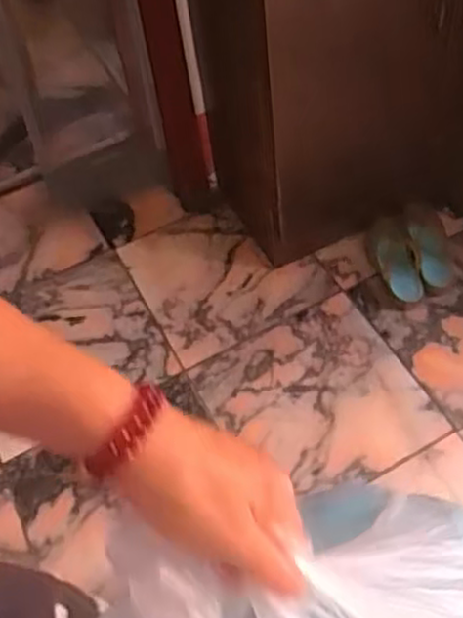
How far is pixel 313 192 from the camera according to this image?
1.65 meters

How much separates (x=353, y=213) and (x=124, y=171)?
578 millimetres

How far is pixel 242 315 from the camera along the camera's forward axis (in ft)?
5.28

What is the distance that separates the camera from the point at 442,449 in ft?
4.60

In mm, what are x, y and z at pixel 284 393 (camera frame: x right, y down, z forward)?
(111, 171, 1507)

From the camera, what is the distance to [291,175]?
1.62 meters

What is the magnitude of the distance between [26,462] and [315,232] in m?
0.79

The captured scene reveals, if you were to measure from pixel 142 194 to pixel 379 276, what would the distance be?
61.2 centimetres

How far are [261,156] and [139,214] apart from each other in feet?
1.11

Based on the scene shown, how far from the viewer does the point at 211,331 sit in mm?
1616

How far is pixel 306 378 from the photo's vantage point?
4.961 feet

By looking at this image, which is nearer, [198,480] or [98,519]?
[198,480]

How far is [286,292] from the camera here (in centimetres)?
162.3

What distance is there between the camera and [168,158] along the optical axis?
1.76 m

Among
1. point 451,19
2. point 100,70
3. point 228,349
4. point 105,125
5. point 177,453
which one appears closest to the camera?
point 177,453

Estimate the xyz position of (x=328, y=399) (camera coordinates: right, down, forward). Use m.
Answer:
(0.198, 0.181, 1.482)

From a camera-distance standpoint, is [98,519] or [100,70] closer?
[98,519]

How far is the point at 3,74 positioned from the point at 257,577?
181.9cm

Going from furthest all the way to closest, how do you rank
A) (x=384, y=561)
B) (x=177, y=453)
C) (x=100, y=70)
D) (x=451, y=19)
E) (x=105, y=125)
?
(x=100, y=70) > (x=105, y=125) > (x=451, y=19) > (x=384, y=561) > (x=177, y=453)

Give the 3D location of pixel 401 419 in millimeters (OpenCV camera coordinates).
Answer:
(336, 214, 1438)

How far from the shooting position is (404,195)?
1653 millimetres

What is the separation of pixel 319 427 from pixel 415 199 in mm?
586

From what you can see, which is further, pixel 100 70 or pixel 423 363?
pixel 100 70
